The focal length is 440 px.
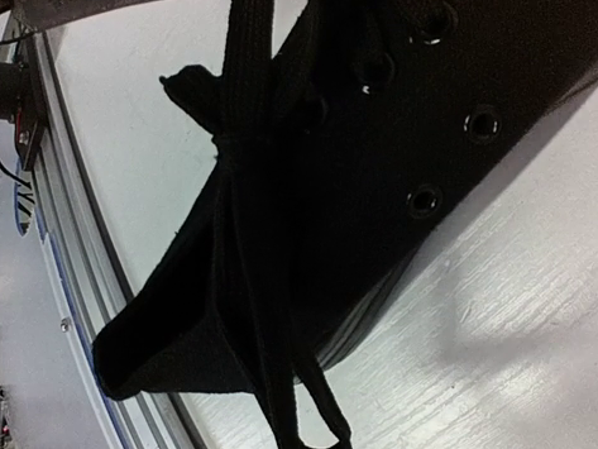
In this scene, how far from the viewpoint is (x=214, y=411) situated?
200 mm

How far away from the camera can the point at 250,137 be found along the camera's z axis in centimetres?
8.9

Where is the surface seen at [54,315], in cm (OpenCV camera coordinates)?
(-21.4, 7.7, 33.5)

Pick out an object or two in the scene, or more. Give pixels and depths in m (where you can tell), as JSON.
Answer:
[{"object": "knot", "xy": [223, 143], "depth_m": 0.089}, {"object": "taut lace", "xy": [253, 61]}]

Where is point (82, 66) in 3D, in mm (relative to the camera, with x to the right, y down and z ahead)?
(-184, -138, 327)

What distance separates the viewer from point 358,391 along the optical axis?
14.5cm

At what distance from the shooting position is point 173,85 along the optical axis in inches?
3.63

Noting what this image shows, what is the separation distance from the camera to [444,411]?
0.123m

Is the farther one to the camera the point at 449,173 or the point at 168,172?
the point at 168,172

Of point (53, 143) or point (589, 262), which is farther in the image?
point (53, 143)

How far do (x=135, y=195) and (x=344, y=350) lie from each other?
17.0 centimetres

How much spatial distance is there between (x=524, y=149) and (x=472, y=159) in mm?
41

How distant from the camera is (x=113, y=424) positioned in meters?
0.250

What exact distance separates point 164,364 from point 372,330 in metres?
0.069

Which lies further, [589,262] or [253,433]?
[253,433]

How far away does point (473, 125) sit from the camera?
3.09 inches

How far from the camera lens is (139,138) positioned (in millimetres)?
249
